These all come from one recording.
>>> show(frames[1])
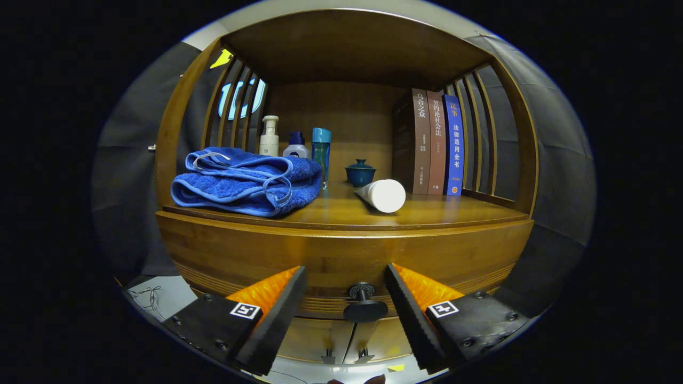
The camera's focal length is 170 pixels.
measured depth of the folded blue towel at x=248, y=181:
152mm.
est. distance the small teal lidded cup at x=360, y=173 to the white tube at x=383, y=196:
198mm.
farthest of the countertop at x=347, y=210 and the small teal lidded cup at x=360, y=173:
The small teal lidded cup.
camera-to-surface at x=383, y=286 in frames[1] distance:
134mm.
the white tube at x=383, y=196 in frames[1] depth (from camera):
174mm.
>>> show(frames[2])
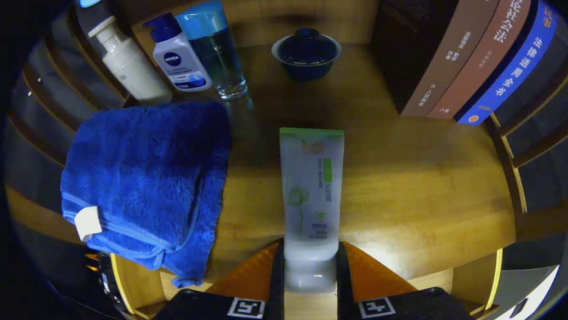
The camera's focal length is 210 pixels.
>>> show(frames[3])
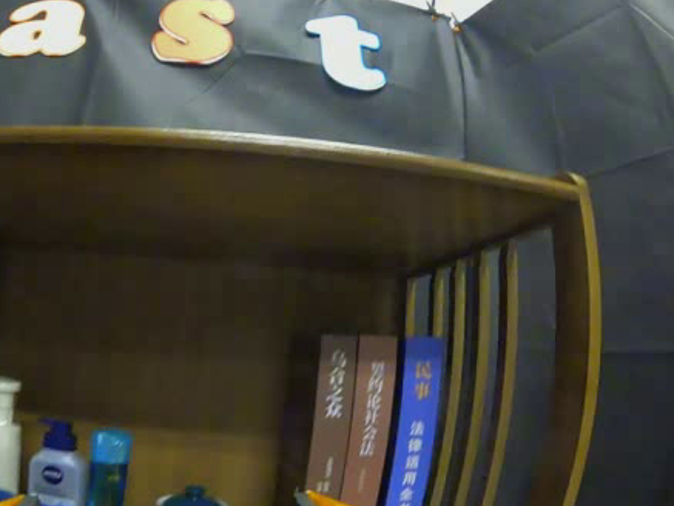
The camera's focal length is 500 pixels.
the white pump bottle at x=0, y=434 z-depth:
376mm.
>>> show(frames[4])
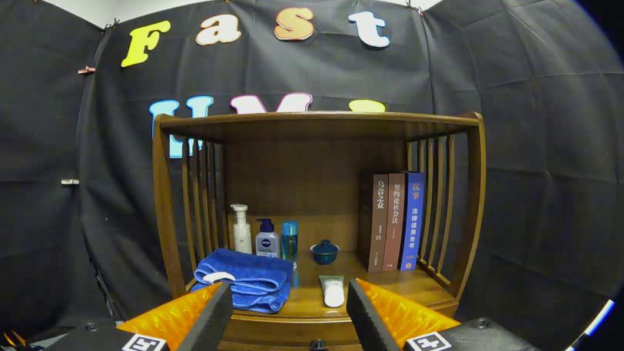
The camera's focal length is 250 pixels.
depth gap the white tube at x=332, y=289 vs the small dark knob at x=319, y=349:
108mm.
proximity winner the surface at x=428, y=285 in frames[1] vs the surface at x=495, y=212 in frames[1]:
The surface at x=428, y=285 in frames[1].
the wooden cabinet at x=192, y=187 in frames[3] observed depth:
351mm.
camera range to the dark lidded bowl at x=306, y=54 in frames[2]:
187mm.
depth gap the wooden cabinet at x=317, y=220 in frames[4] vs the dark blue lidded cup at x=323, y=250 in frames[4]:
110mm.
